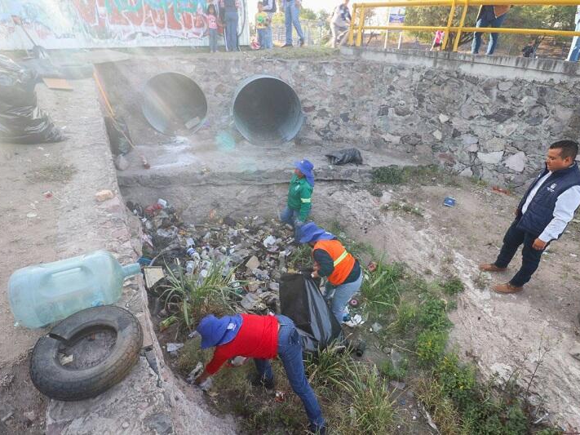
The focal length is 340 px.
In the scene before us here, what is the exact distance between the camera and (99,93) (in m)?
6.63

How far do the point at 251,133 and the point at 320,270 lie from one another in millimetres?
4975

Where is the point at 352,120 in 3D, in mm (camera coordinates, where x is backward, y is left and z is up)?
(-7589, -1433, 2207)

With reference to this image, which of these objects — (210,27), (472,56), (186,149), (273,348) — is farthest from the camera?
(210,27)

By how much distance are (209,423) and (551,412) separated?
287 centimetres

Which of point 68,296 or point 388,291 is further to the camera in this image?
point 388,291

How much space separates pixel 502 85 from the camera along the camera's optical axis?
5.58 metres

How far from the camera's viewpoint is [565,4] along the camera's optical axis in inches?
182

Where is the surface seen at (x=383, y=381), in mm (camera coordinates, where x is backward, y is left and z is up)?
(-3262, -922, -1609)

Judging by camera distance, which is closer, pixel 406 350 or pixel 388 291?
pixel 406 350

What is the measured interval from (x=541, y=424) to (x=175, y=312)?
3.49 metres

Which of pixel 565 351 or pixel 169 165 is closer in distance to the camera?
pixel 565 351

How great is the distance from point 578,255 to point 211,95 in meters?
7.20

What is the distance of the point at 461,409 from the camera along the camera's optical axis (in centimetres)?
309

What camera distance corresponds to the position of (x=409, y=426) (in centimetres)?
304

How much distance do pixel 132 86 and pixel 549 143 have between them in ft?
26.2

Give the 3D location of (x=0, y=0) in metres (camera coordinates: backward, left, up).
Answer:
(-6.80, 5.70, 4.27)

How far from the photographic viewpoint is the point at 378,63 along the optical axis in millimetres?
7140

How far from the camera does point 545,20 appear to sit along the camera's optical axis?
13766 mm

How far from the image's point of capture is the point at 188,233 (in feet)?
17.8

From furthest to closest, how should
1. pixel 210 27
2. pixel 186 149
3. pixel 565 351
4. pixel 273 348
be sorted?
pixel 210 27 > pixel 186 149 > pixel 565 351 > pixel 273 348

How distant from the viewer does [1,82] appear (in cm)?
412

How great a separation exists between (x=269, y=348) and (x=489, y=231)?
13.2 ft
